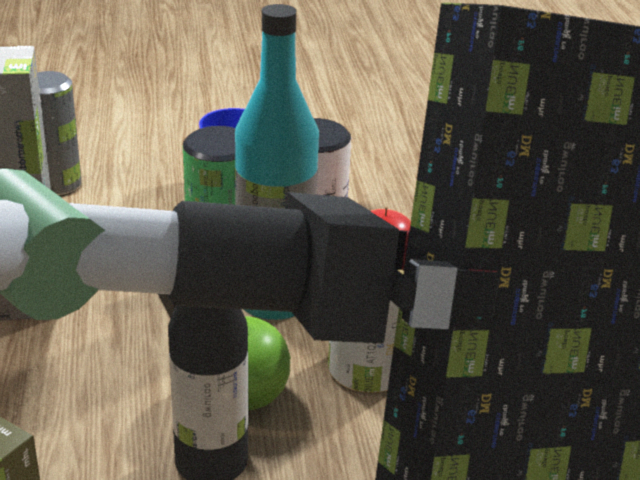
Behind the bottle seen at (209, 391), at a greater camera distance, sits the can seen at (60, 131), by 37.2 centimeters.
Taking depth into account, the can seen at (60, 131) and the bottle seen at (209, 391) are 48.3 centimeters apart.
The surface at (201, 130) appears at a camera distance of 113.7 centimeters.
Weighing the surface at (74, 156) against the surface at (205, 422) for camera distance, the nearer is the surface at (205, 422).
